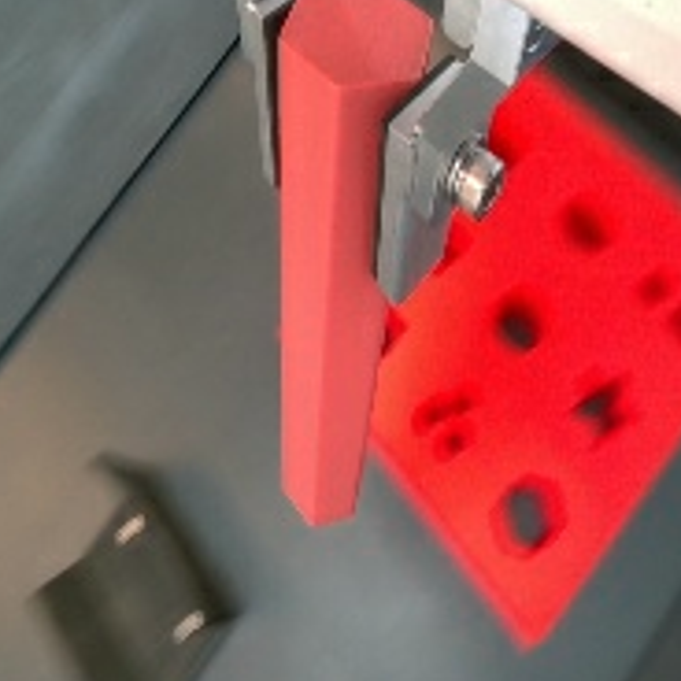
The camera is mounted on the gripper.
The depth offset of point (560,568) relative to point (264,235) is -13.7 centimeters.
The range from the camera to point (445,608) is 41.5 centimeters.
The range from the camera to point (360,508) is 43.8 centimeters.
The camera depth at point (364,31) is 11.8 centimeters.
